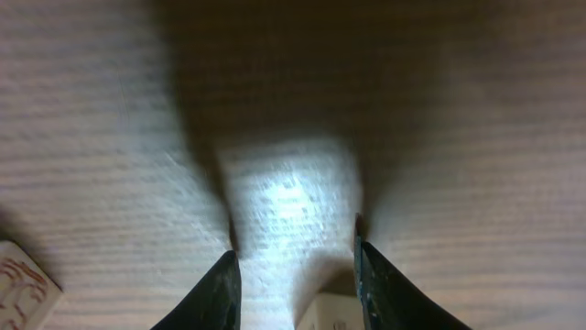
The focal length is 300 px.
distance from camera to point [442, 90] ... 3 in.
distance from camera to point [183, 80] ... 3 in.
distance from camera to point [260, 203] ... 4 in.
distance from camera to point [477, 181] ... 3 in.
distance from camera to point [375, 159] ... 3 in.
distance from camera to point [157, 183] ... 3 in.
